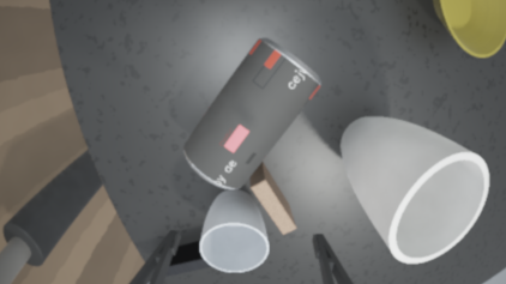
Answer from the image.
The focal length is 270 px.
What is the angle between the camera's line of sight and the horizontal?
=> 69°
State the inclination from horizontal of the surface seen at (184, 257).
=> 89°
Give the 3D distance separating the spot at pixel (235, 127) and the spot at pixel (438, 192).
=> 7.5 in
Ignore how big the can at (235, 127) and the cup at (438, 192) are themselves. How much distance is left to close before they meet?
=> 2.2 in
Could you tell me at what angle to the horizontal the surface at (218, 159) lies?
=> 9°
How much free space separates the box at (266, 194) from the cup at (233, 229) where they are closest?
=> 0.4 in
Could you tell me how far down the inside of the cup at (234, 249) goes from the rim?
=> 2.6 in
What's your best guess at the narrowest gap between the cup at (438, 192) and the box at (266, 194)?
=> 2.7 in
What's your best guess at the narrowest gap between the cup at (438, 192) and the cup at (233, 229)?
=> 3.5 in
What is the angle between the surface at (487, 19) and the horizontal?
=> 56°
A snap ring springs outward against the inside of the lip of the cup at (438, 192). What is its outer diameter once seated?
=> 3.3 in
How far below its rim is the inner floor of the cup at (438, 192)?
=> 5.4 in
